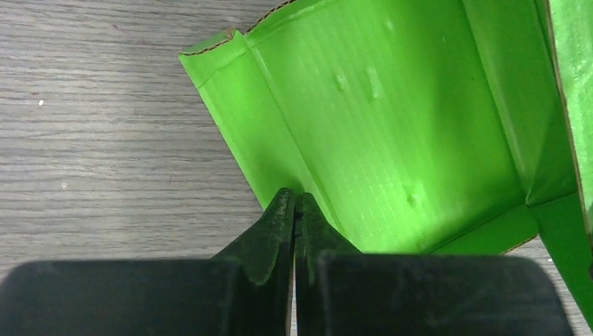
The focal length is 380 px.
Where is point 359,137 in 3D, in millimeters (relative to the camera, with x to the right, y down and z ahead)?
(24, -12, 147)

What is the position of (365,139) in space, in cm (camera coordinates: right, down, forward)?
(2.7, -1.1, 14.8)

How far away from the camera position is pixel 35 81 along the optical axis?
12.9 cm

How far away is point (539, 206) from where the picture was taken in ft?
0.53

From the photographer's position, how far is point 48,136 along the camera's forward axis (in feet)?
0.44

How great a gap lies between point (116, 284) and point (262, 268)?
1.81 inches

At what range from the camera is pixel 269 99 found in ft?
0.46

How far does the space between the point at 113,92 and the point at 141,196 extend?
0.130 ft

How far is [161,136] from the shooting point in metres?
0.14

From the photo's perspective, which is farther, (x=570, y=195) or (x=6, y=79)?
(x=570, y=195)

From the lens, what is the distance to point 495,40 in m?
0.14

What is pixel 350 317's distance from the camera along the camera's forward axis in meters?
0.03

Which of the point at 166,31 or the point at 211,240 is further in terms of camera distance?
the point at 211,240

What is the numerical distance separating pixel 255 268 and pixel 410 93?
98 mm

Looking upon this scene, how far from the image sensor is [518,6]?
0.14m

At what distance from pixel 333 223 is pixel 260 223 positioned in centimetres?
5.5

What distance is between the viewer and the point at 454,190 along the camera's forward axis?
158mm

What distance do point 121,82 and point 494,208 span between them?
0.510 feet

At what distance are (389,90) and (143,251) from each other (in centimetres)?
11.3

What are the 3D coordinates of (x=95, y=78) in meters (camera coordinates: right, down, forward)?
(-0.070, -0.031, 0.132)

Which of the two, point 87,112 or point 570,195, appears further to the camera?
point 570,195
